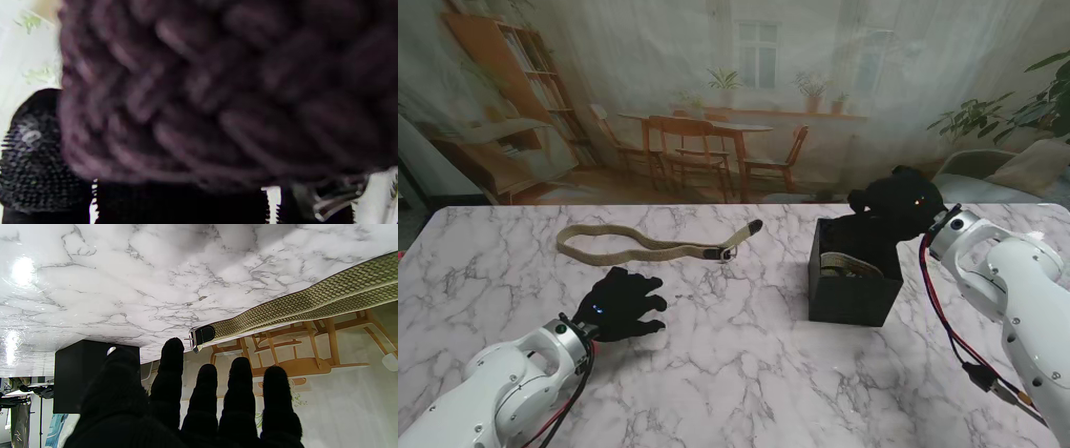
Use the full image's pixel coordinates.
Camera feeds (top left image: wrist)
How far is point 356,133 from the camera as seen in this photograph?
54mm

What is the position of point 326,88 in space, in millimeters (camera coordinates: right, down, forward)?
(18, -3, 54)

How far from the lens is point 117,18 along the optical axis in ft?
0.200

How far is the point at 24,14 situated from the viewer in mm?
404

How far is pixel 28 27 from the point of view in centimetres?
40.8

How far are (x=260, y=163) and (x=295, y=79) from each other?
1.3cm

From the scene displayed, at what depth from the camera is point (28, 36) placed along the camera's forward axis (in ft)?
1.342

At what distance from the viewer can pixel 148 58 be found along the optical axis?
5.9 centimetres

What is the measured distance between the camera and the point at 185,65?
57 millimetres

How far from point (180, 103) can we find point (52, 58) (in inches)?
15.99

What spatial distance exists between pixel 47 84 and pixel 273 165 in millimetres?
414

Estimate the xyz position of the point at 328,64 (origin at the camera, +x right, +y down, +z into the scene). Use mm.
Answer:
(18, -7, 54)

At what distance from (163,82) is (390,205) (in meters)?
1.483

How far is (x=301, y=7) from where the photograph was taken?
0.179 ft
